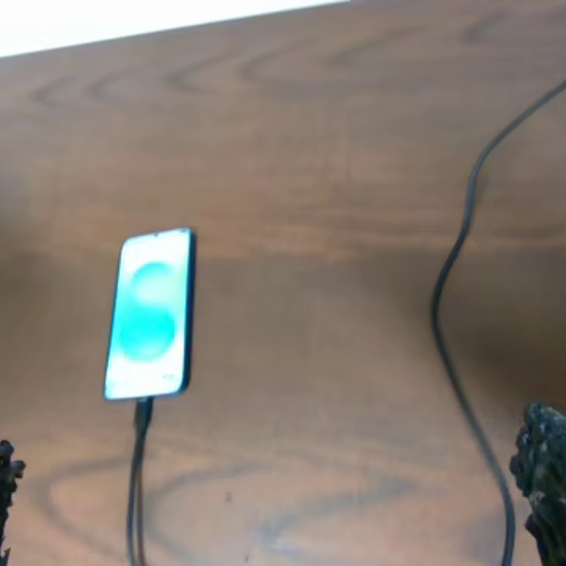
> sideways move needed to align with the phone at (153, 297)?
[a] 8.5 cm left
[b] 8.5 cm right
a
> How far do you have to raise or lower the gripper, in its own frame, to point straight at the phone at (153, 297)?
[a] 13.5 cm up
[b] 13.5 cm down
b
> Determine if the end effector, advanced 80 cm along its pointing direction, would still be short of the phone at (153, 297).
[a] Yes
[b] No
b
